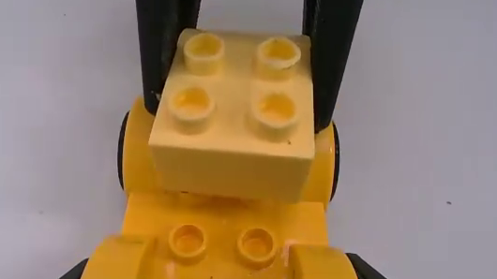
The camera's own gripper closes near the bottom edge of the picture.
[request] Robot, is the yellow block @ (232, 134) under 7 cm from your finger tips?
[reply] yes
